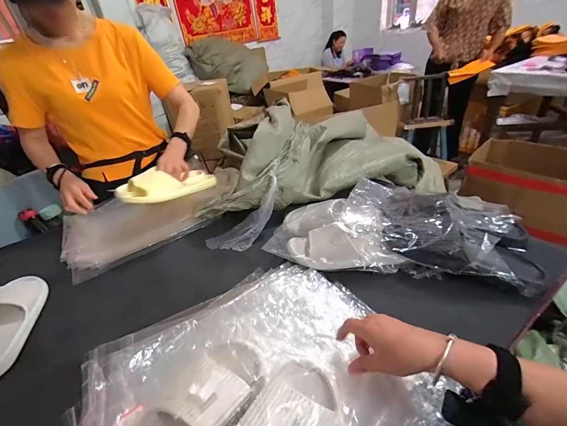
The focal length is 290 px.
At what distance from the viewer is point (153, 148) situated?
944mm

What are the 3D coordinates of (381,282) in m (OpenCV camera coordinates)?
(0.197, 0.139, 0.578)

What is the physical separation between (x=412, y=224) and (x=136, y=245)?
661mm

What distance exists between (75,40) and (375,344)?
101.0 cm

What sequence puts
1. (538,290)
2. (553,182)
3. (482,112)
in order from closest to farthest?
(538,290)
(553,182)
(482,112)

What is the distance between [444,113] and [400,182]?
146.8cm

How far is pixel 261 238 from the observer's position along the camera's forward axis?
28.97 inches

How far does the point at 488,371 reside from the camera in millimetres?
310

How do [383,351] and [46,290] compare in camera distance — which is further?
[46,290]

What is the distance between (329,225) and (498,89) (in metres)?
1.732

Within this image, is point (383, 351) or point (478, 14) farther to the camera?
point (478, 14)

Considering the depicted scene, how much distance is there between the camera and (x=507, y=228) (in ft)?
1.849

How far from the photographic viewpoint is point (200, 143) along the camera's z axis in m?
1.812

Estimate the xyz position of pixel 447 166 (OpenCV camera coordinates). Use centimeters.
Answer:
(86.9, -24.4, 152.0)

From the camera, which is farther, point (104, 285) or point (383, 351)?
point (104, 285)

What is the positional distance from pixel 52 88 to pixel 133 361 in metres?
0.736

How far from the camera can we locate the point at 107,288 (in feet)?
2.115

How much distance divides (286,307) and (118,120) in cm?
72.2

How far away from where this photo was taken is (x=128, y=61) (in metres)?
0.818

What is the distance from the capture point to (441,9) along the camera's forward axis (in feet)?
6.561

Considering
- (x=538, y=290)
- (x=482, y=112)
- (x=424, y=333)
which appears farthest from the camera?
(x=482, y=112)

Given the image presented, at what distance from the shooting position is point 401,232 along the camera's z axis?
58.3 centimetres

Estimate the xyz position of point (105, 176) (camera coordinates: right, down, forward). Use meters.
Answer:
(-0.558, -0.115, 0.897)
